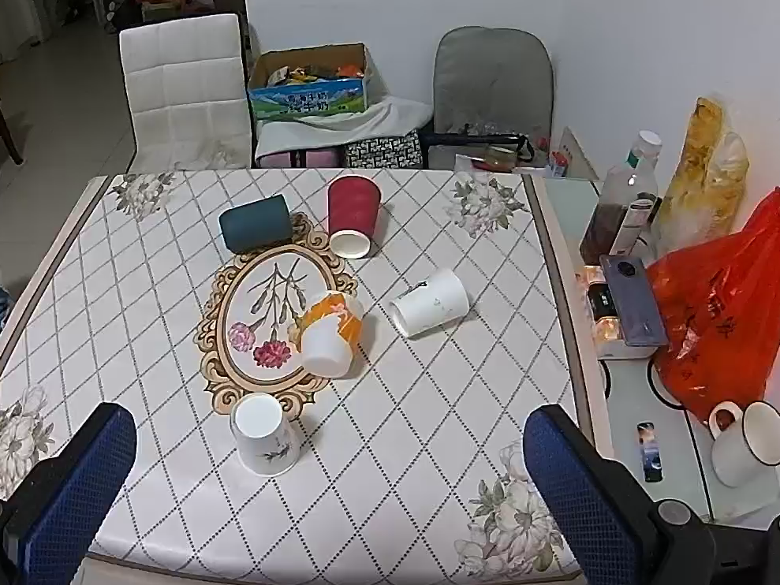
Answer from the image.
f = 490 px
Turn the image upside down: which of the red cup at pixel <353, 214> or the white floral cup at pixel <263, 435> would now appear higher?
=> The white floral cup.
Does moving the white floral cup at pixel <263, 435> to the image centre require decreasing its x-coordinate?
=> No.
Which way should the red plastic bag at pixel <722, 299> slide to get closer to the centre of the photo, left or right?
=> Left.
